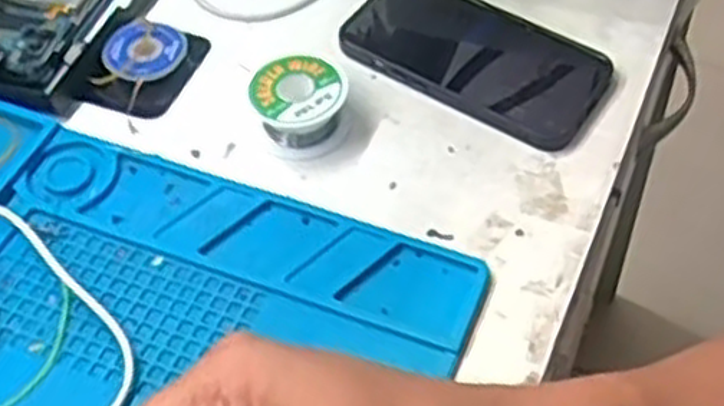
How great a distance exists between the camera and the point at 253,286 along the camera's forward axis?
1.542 ft

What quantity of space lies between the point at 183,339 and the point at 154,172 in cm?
10.0

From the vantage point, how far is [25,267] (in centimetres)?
48.6

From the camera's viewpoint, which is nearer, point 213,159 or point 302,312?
point 302,312

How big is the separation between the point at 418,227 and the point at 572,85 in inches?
4.80

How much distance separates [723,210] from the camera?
4.870 ft

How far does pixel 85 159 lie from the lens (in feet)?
1.710

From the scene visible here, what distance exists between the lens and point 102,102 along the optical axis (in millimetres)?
557

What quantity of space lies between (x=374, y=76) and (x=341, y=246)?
0.122 metres

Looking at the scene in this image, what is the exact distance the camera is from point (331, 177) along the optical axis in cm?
51.4

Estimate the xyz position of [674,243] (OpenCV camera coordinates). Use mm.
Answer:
(491, 64, 1494)

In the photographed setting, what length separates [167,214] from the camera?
49.9 cm

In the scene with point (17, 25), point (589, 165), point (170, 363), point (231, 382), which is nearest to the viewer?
point (231, 382)

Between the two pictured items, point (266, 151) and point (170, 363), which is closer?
point (170, 363)

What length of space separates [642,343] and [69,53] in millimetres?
931

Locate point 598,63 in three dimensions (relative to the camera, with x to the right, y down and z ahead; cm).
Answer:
(13.4, -7.9, 53.5)

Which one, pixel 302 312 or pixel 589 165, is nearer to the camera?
pixel 302 312

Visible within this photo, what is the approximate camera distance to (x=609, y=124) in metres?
0.520

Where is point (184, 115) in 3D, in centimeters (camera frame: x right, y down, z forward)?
(-9.7, -4.9, 54.4)

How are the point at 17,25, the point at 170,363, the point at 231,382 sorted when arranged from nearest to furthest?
the point at 231,382 < the point at 170,363 < the point at 17,25

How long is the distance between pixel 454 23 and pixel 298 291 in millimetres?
272

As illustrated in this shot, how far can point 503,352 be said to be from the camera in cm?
44.9

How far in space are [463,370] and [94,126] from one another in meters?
0.244
